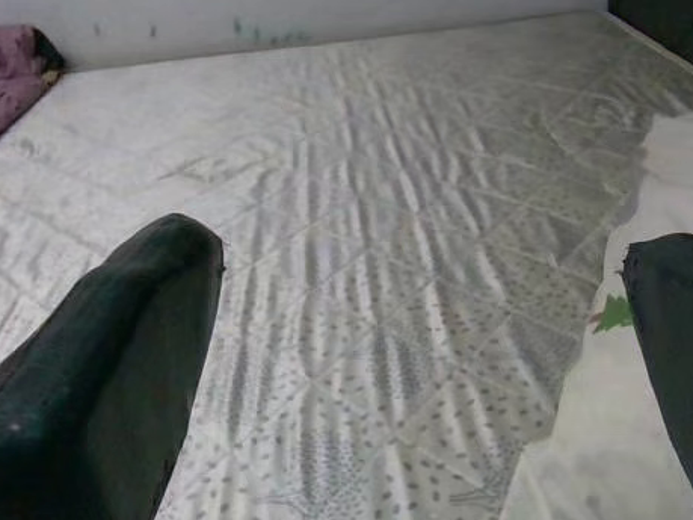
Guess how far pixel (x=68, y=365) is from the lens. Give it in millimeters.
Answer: Approximately 63 millimeters.
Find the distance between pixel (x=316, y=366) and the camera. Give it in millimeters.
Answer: Approximately 594 millimeters.
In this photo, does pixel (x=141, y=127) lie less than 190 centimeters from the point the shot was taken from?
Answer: Yes.
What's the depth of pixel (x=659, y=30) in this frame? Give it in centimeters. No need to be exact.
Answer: Approximately 111 centimeters.
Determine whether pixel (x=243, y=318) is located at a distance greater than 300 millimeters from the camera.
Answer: Yes.
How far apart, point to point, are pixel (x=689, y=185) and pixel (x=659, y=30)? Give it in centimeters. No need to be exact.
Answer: Approximately 74 centimeters.
